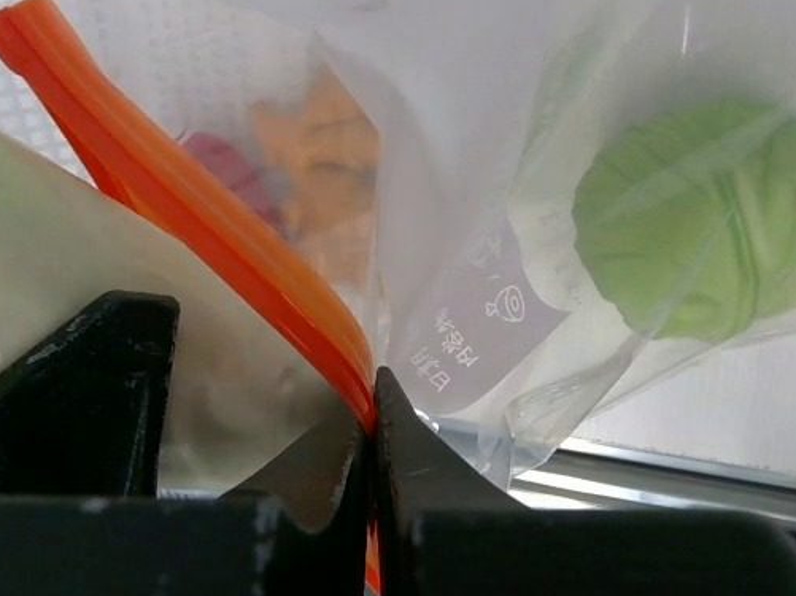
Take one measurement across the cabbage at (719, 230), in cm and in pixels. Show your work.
True size ≈ 11.5 cm
Edge pixels: (663, 113), (761, 317)
Apparent size = √((761 − 663)² + (317 − 113)²) = 226 px
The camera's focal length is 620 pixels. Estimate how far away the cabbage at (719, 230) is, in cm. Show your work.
Depth = focal length × true size ÷ apparent size = 620 × 11.5 ÷ 226 = 31.5 cm
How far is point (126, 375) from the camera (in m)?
0.104
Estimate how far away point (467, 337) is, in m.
0.352
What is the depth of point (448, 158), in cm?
33.0
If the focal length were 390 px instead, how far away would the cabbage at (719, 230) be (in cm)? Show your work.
Depth = focal length × true size ÷ apparent size = 390 × 11.5 ÷ 226 = 19.8 cm
